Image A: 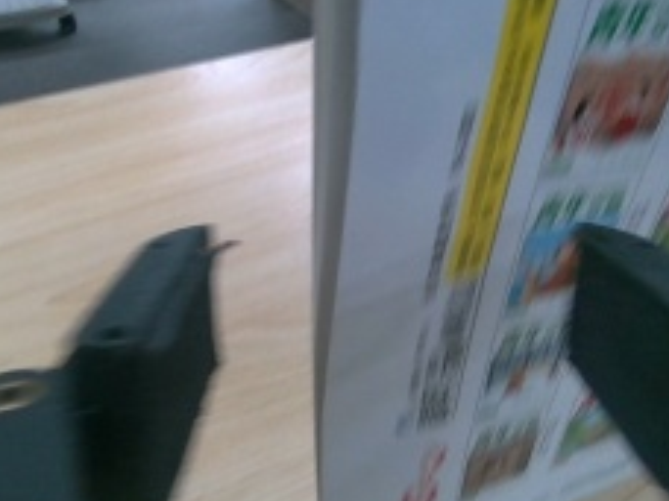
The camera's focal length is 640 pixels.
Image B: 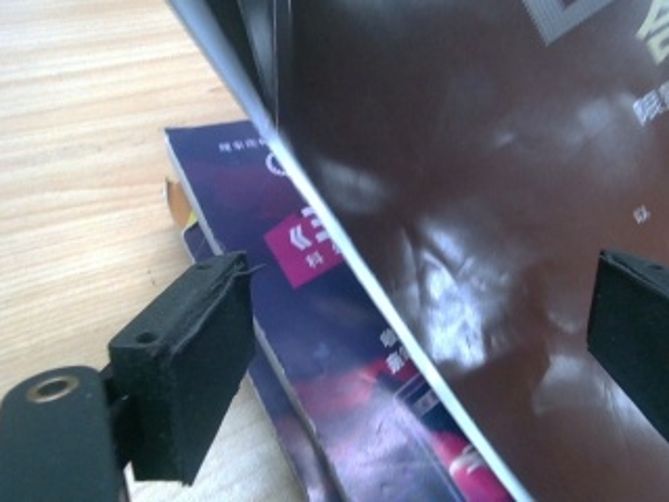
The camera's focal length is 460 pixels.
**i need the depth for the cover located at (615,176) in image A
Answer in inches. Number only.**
4.8

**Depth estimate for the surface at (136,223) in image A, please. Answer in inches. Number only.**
12.2

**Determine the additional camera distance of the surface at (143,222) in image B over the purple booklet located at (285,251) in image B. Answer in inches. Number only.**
2.0

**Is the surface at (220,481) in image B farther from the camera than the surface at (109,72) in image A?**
no

